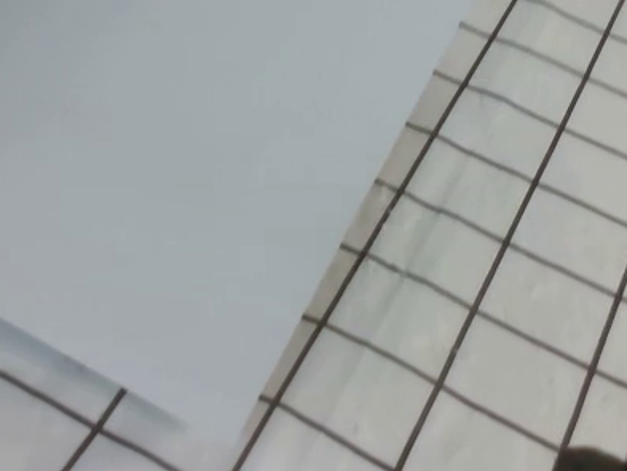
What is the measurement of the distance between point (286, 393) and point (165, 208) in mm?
80

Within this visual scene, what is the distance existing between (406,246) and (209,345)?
0.099 meters

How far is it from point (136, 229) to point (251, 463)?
0.092 m

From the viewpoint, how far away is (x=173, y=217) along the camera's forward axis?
349mm

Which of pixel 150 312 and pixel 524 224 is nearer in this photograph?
pixel 150 312

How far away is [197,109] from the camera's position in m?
0.380

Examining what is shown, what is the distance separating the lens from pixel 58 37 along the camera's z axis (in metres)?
0.385

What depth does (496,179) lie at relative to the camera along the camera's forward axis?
420 millimetres

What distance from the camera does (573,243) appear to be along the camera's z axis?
0.407 metres

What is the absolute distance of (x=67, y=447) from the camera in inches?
12.20

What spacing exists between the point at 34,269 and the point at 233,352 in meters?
0.074

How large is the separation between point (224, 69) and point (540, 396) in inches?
6.98

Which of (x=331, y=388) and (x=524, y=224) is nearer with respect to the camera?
(x=331, y=388)

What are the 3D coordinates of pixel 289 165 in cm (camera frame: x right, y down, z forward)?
(-1.0, -2.8, 38.5)

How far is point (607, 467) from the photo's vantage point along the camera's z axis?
0.110m

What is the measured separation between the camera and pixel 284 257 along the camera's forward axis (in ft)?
1.192

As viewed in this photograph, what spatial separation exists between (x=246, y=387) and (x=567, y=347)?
127 mm

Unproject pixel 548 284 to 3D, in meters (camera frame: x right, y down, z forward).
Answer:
(0.092, 0.020, 0.392)

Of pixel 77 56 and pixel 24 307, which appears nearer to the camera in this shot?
pixel 24 307

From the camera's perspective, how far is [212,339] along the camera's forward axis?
33.2 centimetres

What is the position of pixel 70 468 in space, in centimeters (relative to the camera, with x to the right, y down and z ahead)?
(-7.8, 7.5, 30.6)
